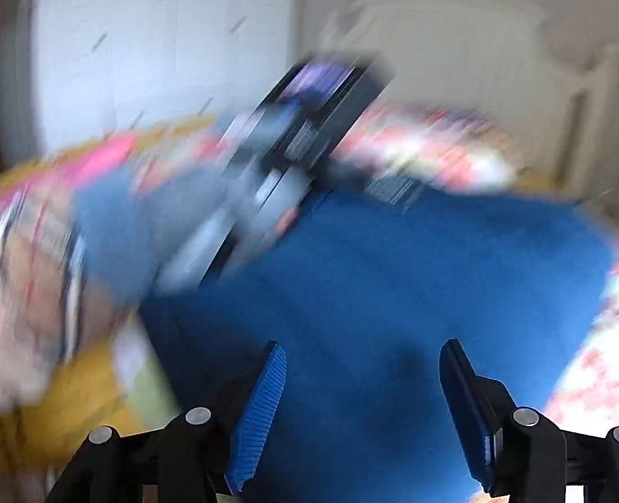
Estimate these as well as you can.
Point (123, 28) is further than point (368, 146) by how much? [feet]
3.4 feet
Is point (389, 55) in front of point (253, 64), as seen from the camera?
yes
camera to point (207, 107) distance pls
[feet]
7.0 feet
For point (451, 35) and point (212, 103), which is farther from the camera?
point (212, 103)
